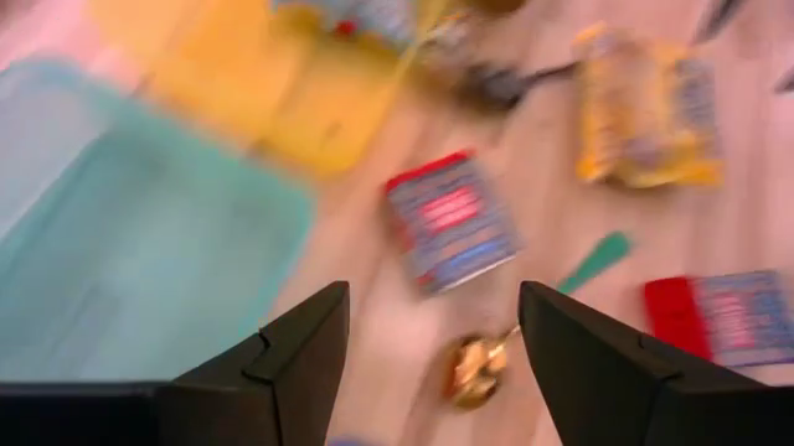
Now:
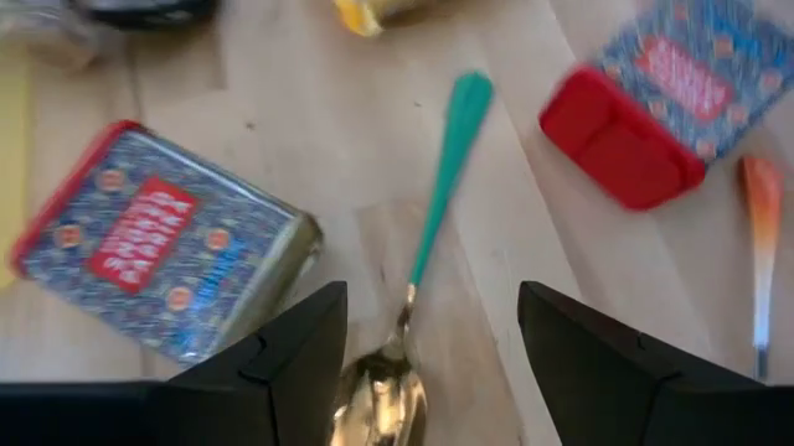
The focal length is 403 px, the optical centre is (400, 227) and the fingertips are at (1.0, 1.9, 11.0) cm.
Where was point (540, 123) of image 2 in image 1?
[645, 285]
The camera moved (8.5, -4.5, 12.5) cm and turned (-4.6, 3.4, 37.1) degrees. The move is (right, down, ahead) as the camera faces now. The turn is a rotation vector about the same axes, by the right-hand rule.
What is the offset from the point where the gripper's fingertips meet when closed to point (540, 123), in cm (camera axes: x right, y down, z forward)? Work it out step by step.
Same point in image 1: (645, 285)
Lens distortion: small
Corrected for the turn = (645, 285) rotated by (4.6, -3.4, -37.1) degrees = (592, 106)
Shift in x = 592 - 540 = 52 px
Pixels from centre = 592 - 400 = 192 px
Depth = (focal length × move right - pixels from centre × move ahead) / shift = (403 × 8.5 - 192 × 12.5) / 52 = (3425.5 - 2400) / 52 = 1025.5 / 52 = 19.7 cm
Right of the camera = (x - centre x) × depth / focal length = (540 - 400) × 19.7 / 403 = 6.8 cm
Down from the camera = (y - centre y) × depth / focal length = (123 - 227) × 19.7 / 403 = -5.1 cm
From the fingertips = (right, down, depth) - fingertips = (6.8, -5.1, 19.7) - (1.0, 1.9, 11.0) = (5.8, -7.0, 8.7) cm
If I closed now, would that point be between the fingertips? no
